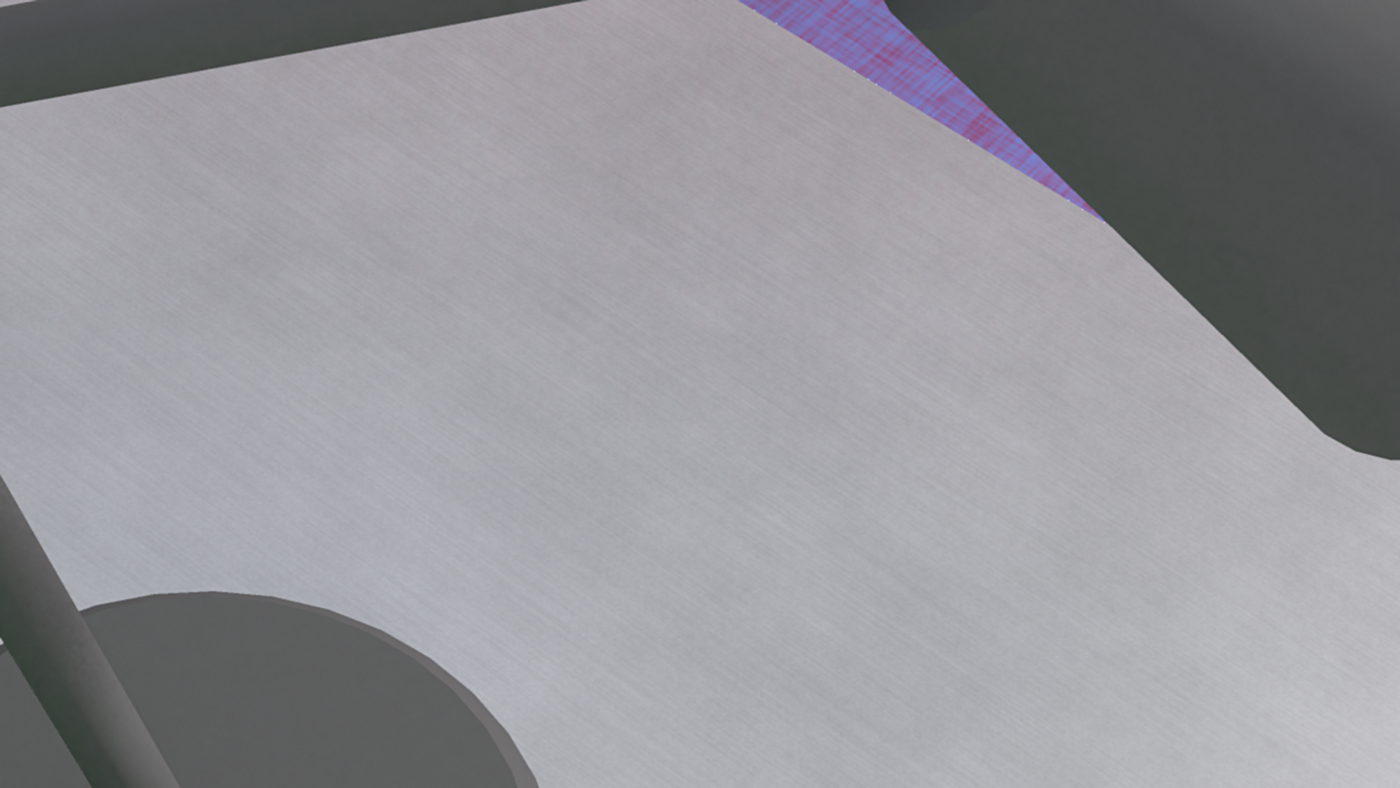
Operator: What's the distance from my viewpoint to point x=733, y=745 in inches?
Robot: 23.1 in
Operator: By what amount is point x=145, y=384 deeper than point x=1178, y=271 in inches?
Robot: 8.4 in
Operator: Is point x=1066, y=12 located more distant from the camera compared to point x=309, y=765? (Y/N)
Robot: N
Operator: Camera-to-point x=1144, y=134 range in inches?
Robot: 15.2 in
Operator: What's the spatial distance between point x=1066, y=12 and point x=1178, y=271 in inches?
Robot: 1.9 in
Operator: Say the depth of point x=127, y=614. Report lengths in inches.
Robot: 22.3 in
